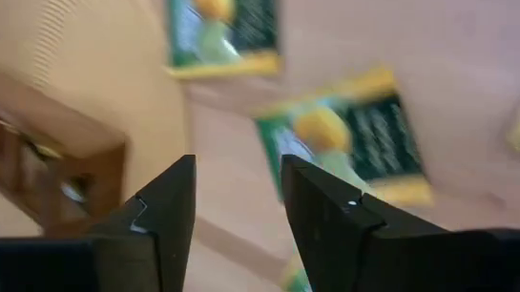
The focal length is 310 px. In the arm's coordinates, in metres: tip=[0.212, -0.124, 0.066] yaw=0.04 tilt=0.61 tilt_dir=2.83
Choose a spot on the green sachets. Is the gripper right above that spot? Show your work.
Green sachets: pixel (345, 139)
Where the gripper would land: (309, 136)
Offset right in the picture ≈ 0.019 m
Offset up in the picture ≈ 0.000 m
Picture right, in the arm's axes = (cos(yaw), sin(yaw)) = (cos(0.04), sin(0.04)) = (0.999, 0.040)
Picture up, in the arm's axes = (-sin(yaw), cos(yaw)) = (-0.040, 0.999)
Move = offset right × picture right + offset up × picture up = 0.019 × (0.999, 0.040) + 0.000 × (-0.040, 0.999) = (0.019, 0.001) m
New position = tip + move = (0.212, -0.124) + (0.019, 0.001) = (0.231, -0.123) m
Length of the move = √(0.019² + 0.001²) = 0.019 m
Lined up (within 0.02 m)? 0.019 < 0.02, so yes
